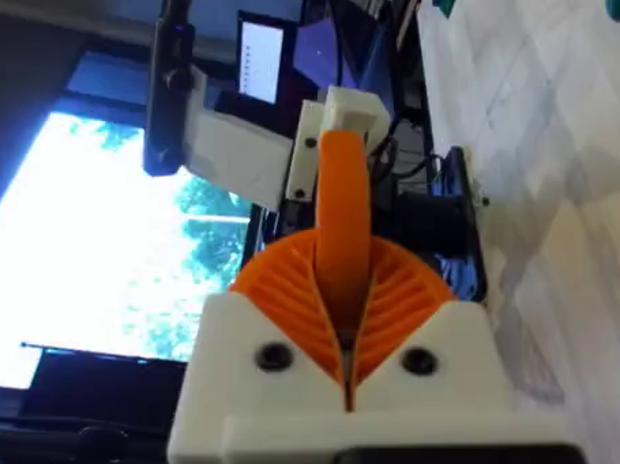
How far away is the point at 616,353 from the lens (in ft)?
0.889

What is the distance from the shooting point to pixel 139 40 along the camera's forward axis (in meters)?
3.692

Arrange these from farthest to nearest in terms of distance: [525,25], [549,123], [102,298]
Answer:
[102,298] > [525,25] > [549,123]

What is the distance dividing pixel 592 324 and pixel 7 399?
2536 millimetres

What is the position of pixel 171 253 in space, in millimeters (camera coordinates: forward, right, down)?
(2914, -793, 124)

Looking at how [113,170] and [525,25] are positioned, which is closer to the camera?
[525,25]

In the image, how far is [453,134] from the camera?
59.9cm

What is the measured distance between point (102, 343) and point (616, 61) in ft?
8.619

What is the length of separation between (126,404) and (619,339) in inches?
75.43

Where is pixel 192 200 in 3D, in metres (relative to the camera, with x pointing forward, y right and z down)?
(3.147, -0.724, -0.196)

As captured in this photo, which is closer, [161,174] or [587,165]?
[587,165]

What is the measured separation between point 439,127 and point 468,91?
0.087 meters

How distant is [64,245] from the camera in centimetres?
278.8

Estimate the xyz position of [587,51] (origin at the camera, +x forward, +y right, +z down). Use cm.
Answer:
(34.5, 20.0, -13.0)

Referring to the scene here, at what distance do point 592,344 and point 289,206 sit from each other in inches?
8.70

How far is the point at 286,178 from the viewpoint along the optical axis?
0.370 m

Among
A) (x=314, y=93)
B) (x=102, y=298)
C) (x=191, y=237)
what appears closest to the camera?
(x=314, y=93)

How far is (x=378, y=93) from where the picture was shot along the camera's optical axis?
1.079 metres

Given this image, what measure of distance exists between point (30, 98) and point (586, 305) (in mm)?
3702

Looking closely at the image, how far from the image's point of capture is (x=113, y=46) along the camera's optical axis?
3.738 metres

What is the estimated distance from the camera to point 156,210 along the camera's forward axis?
305.4cm

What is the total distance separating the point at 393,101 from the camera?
0.985 m

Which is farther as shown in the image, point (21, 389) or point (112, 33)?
point (112, 33)
